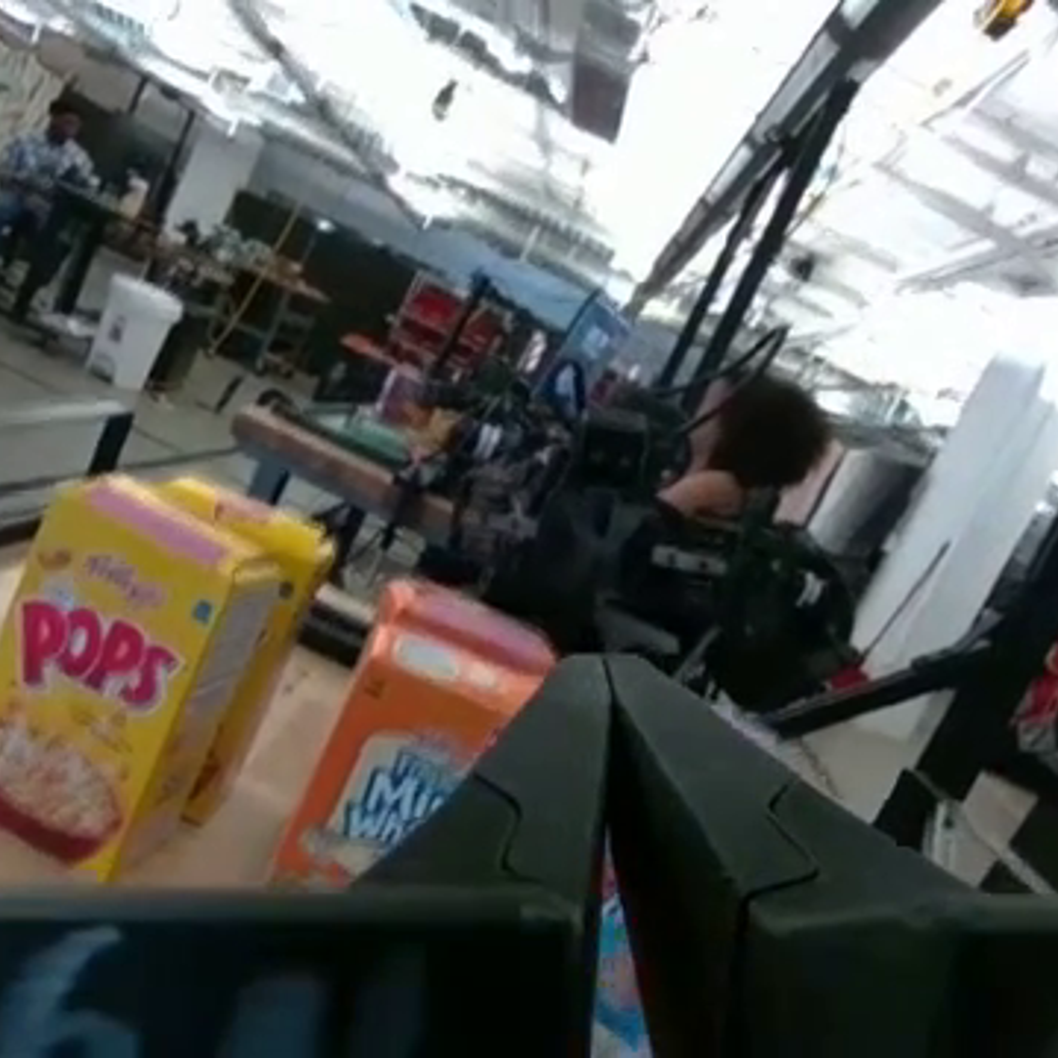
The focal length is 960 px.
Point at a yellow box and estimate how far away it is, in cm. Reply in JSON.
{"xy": [145, 601], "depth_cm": 32.2}
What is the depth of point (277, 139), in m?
5.14
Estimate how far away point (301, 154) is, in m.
5.14
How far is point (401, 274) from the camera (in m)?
5.16
